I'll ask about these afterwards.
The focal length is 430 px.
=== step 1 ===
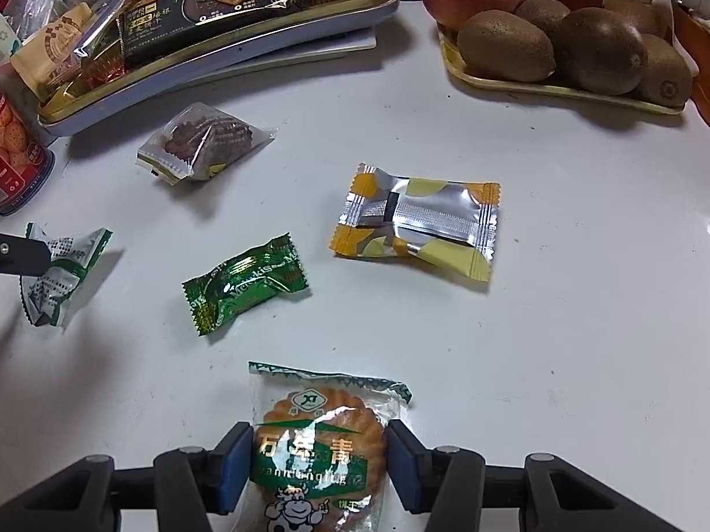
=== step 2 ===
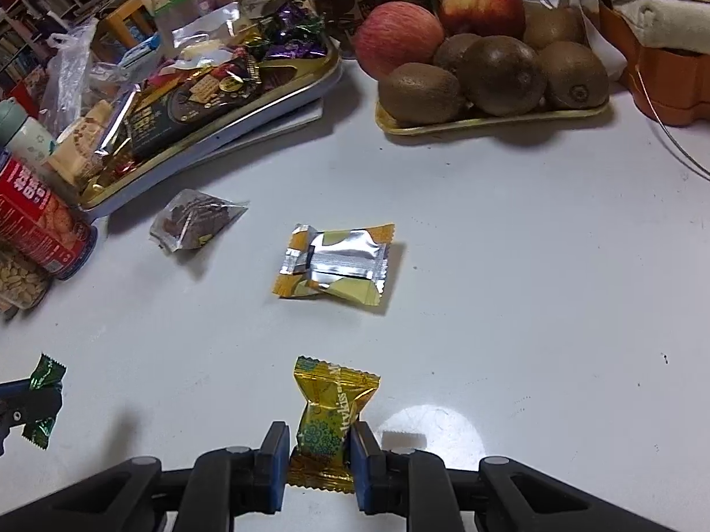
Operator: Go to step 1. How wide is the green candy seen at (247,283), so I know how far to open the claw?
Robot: 2.6 cm
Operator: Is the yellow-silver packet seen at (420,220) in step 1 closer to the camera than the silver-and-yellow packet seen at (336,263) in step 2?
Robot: yes
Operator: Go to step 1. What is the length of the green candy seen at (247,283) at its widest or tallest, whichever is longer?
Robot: 5.9 cm
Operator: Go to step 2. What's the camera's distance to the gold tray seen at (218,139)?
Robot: 35.4 cm
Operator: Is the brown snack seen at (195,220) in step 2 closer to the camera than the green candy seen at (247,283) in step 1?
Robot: no
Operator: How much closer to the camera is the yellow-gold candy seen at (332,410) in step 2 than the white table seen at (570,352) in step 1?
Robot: 2.3 cm
